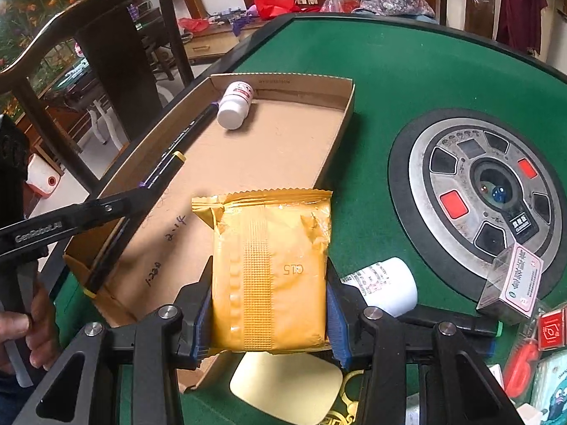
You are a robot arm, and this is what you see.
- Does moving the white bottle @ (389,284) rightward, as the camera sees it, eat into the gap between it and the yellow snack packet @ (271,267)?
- no
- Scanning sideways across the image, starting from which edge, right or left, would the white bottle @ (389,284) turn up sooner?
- right
